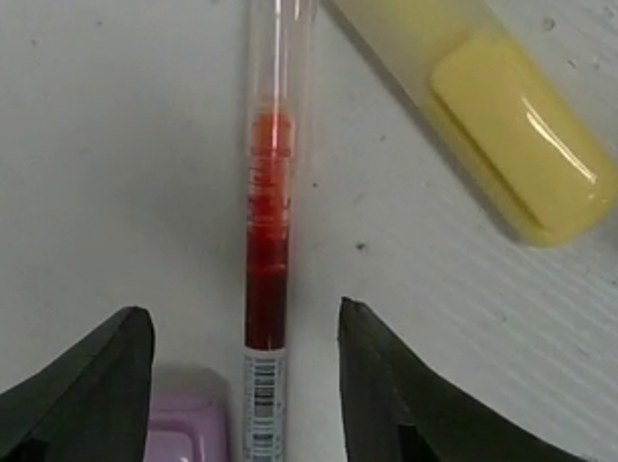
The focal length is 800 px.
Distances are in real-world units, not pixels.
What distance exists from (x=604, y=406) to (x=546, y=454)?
0.110 meters

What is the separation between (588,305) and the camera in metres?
0.177

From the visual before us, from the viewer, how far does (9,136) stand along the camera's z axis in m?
0.194

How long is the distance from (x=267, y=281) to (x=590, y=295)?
71 millimetres

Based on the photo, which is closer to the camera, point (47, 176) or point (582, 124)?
point (582, 124)

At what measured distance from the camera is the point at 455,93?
159 millimetres

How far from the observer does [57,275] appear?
0.651 ft

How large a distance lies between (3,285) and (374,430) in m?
0.141

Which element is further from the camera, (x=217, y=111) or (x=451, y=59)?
(x=217, y=111)

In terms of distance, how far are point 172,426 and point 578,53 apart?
0.409 feet

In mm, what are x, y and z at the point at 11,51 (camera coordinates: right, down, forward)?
(-73, -44, 191)

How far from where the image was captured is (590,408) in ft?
0.594

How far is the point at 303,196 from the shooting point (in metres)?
0.184

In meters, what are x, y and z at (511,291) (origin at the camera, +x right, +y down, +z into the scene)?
(0.045, 0.013, 0.180)

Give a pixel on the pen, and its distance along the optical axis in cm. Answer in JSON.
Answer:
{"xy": [269, 176], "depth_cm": 17.8}

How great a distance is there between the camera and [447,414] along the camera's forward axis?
92 mm

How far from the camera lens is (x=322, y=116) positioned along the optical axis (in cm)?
18.1

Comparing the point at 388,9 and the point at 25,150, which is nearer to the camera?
the point at 388,9
